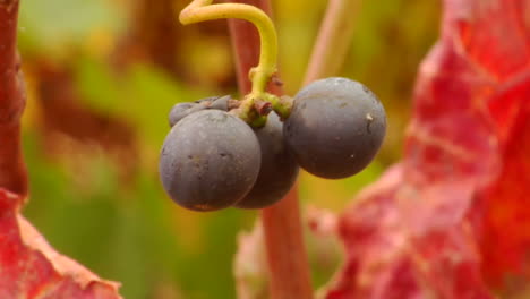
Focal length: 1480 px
object length the grape cluster seen at column 268, row 150 - 30mm
the dark purple grape seen at column 335, row 127_width - 13mm
